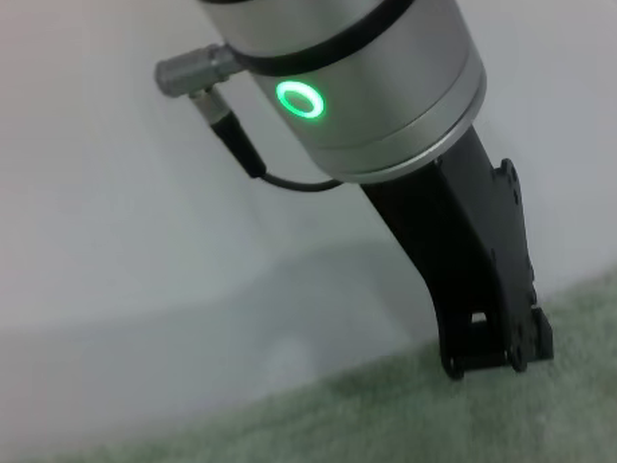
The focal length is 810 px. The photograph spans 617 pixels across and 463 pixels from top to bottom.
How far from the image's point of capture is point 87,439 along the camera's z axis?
314mm

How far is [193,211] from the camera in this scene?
40.6 centimetres

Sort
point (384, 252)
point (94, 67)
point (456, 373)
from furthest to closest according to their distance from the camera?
point (94, 67)
point (384, 252)
point (456, 373)

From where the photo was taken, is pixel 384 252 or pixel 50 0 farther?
pixel 50 0

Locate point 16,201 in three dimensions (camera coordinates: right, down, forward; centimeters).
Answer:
(-14.1, -1.4, 40.6)

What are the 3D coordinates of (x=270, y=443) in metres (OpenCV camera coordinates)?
(-0.015, 0.081, 0.310)

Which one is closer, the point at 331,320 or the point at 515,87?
the point at 331,320

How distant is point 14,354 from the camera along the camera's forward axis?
0.341 m

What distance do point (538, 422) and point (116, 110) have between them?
0.925 ft

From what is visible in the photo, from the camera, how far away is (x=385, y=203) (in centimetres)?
24.7

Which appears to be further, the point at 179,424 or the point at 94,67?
the point at 94,67

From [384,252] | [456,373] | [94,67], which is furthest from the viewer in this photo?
[94,67]

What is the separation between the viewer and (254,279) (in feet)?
1.228

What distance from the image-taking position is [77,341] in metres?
0.347

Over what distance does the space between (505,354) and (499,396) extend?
0.044 meters

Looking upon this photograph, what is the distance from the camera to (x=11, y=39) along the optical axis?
0.509m

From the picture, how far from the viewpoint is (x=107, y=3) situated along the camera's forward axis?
0.544m

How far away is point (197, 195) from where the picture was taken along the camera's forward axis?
1.358 feet

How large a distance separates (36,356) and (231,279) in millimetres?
88

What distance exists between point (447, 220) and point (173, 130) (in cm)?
23.7

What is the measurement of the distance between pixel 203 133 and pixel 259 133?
3.1cm

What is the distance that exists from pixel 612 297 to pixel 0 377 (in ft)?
0.873

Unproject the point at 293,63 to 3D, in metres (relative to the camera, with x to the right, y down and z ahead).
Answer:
(-0.004, -0.041, 0.202)
